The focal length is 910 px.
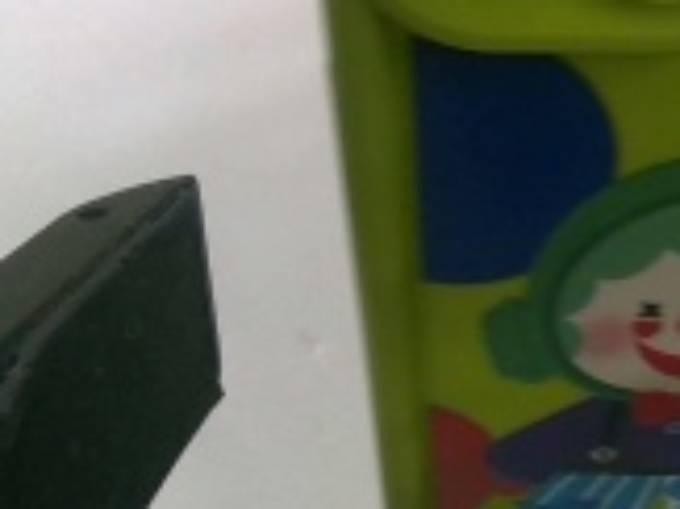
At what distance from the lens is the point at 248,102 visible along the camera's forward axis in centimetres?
23.9

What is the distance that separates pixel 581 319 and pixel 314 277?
11.4 centimetres

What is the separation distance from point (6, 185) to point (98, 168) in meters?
0.019

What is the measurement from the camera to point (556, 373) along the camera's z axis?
0.357 feet

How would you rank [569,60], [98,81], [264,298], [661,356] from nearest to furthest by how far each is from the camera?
[569,60]
[661,356]
[264,298]
[98,81]

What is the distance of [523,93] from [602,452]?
0.187 ft

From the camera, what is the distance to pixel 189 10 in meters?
0.257

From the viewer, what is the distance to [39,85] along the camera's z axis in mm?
242

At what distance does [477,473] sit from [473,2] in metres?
0.070

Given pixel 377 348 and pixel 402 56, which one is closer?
pixel 402 56

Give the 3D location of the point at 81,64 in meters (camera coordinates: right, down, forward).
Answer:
(-0.063, -0.048, 0.246)

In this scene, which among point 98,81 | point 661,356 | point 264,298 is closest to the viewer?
point 661,356

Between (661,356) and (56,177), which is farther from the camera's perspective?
(56,177)

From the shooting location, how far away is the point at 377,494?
7.29 inches

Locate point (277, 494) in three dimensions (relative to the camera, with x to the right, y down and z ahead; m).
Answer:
(-0.011, 0.047, 0.186)

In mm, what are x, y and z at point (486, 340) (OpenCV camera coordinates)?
(17, 10, 106)

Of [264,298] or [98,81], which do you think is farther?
[98,81]

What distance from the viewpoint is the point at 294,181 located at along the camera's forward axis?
0.741 ft

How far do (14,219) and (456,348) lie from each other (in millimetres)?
142

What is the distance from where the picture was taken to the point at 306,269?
0.213 meters

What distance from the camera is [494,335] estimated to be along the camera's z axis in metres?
0.106

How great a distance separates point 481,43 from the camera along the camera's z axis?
0.078 meters

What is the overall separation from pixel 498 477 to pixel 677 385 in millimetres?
29
